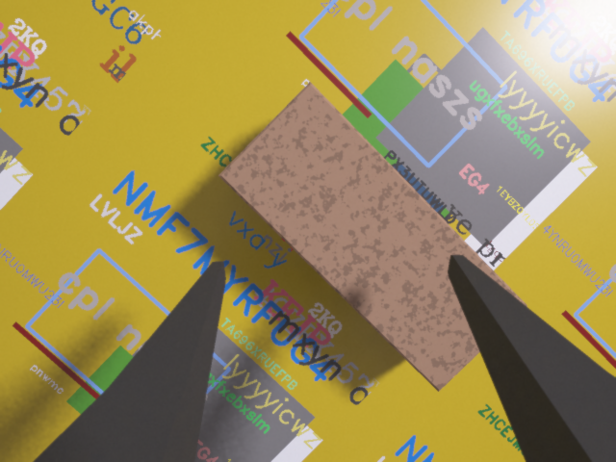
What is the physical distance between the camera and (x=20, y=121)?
18.0cm

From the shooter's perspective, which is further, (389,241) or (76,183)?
(76,183)

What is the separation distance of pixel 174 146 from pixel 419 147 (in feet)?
0.333

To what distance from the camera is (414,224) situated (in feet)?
0.498

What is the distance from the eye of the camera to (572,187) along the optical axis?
0.188m

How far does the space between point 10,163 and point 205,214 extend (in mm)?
82

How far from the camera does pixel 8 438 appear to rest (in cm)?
19.1

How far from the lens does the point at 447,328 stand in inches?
6.12

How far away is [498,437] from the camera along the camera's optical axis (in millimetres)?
197

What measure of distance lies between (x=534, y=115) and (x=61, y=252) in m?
0.207

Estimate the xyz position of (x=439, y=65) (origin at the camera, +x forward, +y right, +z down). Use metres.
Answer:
(0.182, 0.054, -0.068)

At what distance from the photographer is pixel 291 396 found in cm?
19.3

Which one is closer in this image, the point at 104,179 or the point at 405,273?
the point at 405,273

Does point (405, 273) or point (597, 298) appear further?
point (597, 298)

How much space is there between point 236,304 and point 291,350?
1.23 inches

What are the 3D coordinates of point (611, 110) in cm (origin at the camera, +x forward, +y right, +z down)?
(18.5, 12.8, -5.1)

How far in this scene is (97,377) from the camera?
0.190 m

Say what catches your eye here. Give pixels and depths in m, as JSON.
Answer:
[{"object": "box", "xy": [361, 231], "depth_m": 0.151}]
